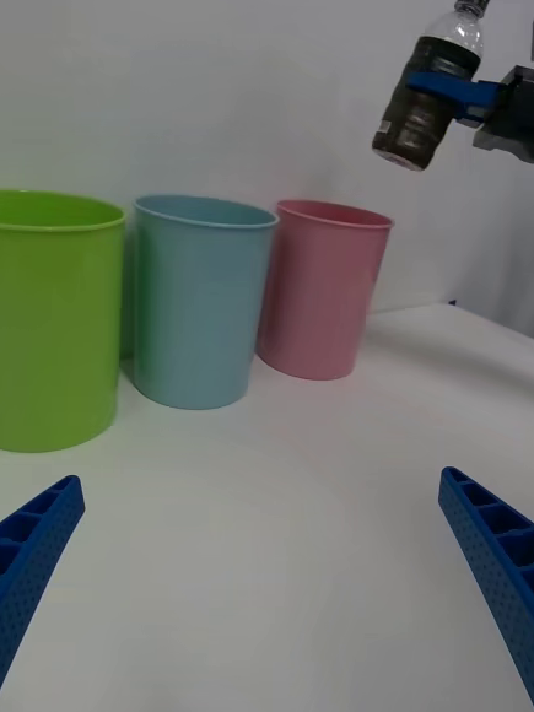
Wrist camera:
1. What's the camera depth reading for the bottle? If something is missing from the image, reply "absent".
43.8 cm from the camera.
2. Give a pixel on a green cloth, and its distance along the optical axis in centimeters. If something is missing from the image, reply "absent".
absent
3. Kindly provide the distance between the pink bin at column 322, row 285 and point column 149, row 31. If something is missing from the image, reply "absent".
It's about 31.7 cm.
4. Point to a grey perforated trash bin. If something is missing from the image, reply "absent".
absent
